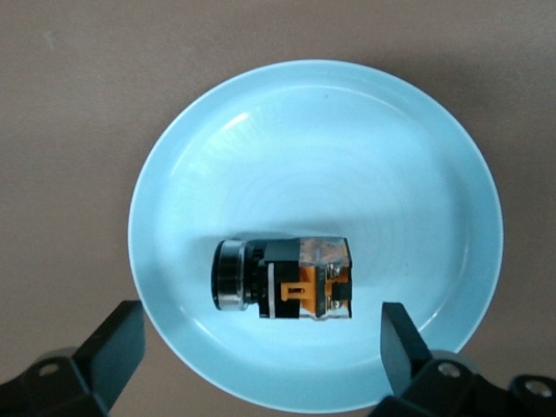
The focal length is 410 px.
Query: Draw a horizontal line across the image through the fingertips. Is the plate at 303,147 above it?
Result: Yes
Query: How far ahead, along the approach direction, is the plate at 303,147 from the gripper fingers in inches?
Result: 2 inches
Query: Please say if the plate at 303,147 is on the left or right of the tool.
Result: Right
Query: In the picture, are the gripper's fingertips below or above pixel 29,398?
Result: Above
